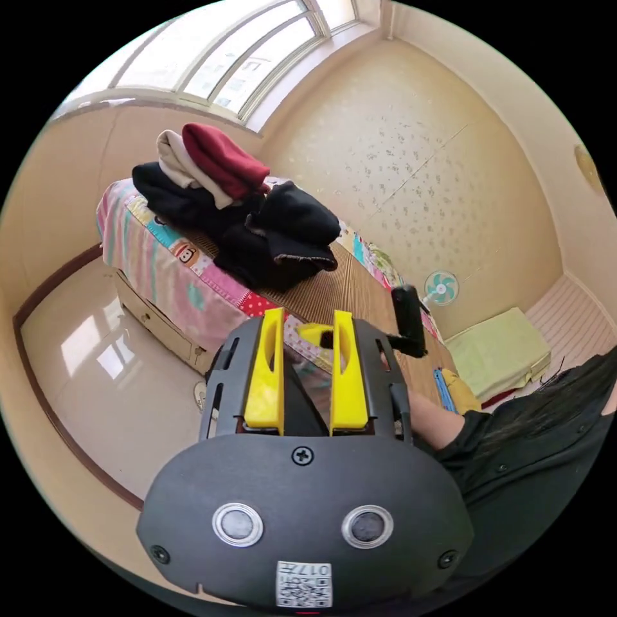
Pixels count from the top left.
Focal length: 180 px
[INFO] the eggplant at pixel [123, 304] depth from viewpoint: no eggplant in view
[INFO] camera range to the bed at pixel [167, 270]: 37 centimeters
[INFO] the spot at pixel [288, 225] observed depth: 37 centimeters
